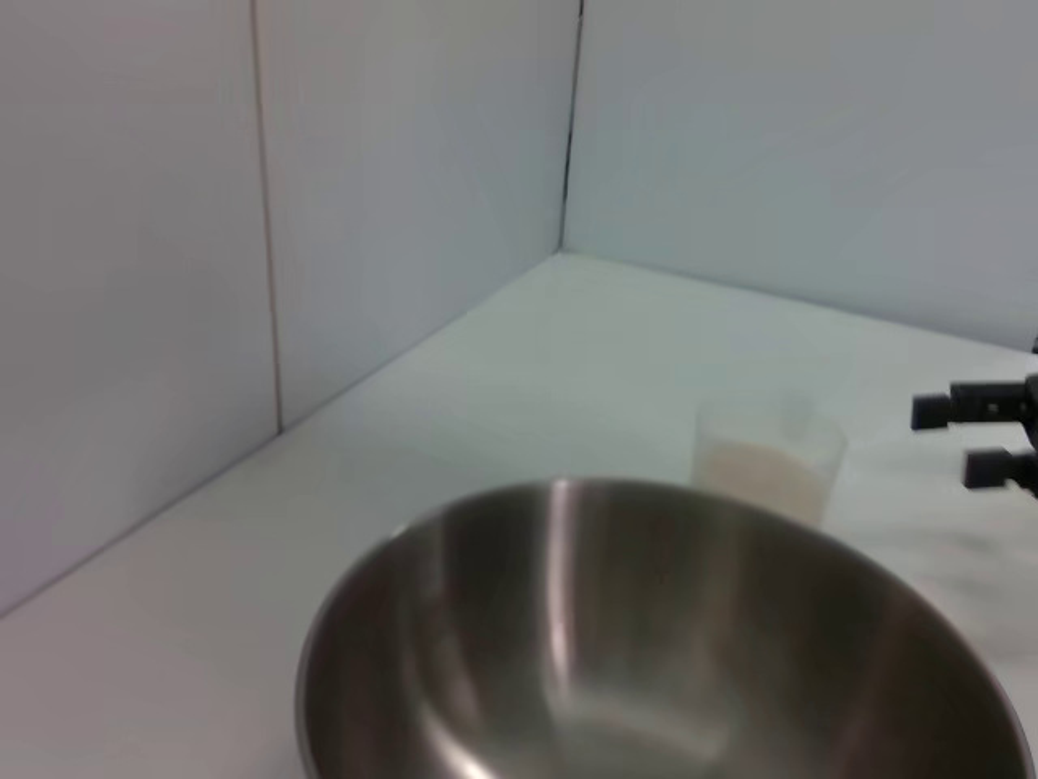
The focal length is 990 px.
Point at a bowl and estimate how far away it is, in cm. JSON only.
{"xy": [651, 649], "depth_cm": 41.3}
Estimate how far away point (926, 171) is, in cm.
73.5
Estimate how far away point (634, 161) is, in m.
0.830
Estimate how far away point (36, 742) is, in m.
0.383
